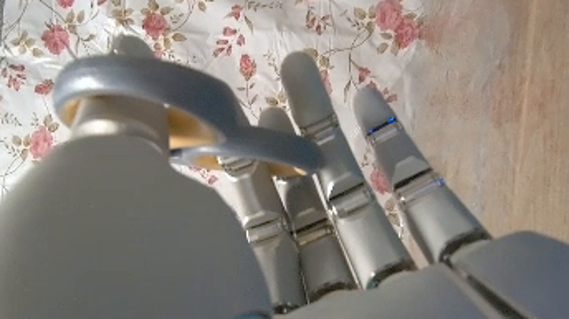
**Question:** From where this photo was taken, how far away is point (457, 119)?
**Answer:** 48.2 centimeters

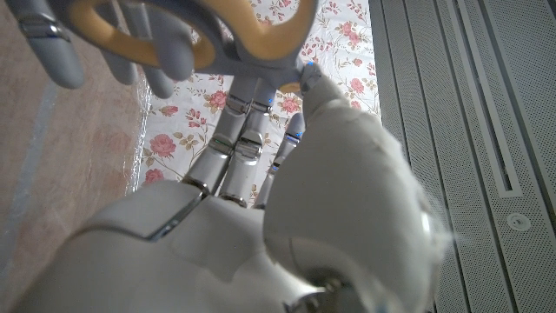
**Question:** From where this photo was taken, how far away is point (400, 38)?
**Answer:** 153.9 centimeters

